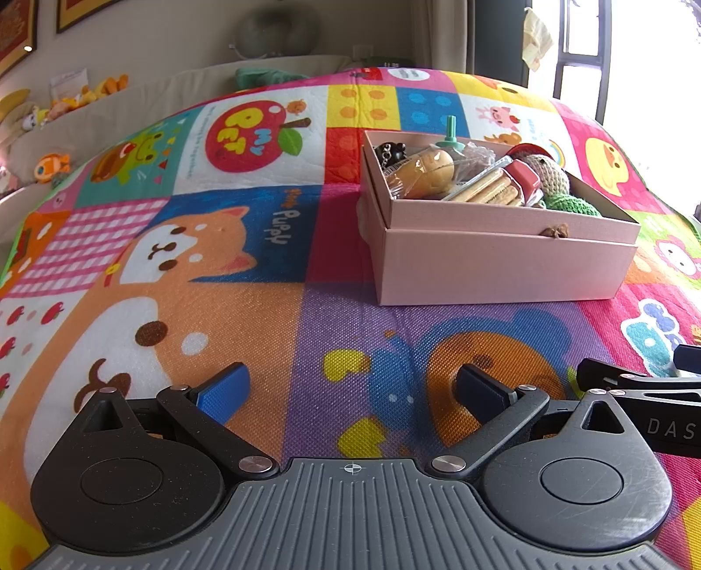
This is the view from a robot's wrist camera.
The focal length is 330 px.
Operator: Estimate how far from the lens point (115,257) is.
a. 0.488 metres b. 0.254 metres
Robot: b
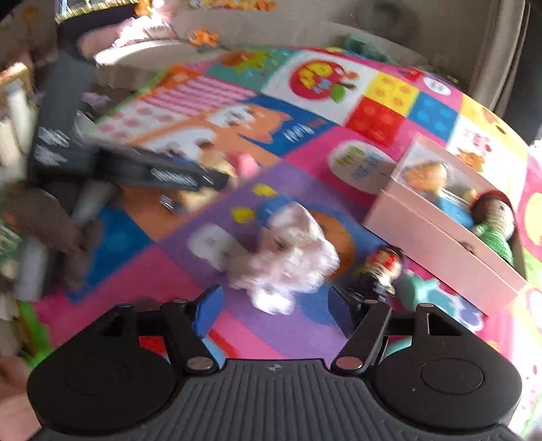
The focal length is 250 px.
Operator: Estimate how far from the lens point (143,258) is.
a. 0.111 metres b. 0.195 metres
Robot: b
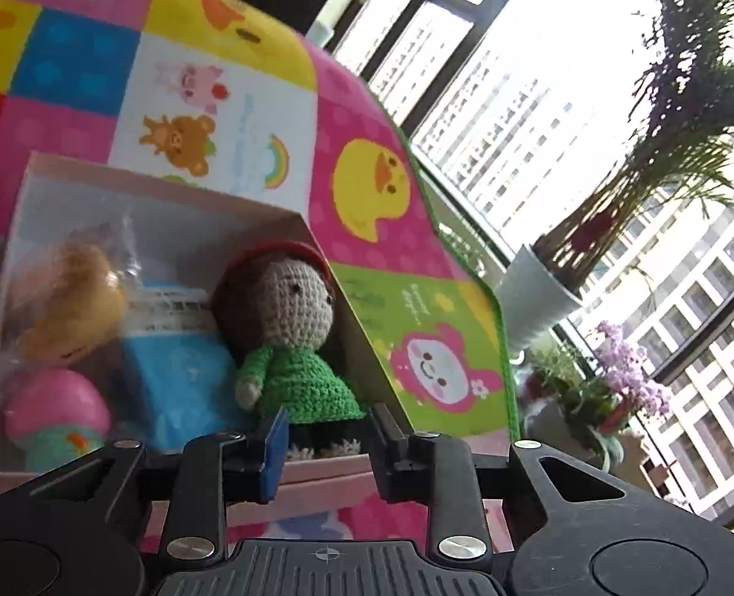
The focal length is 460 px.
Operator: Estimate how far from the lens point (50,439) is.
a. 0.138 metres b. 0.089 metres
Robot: a
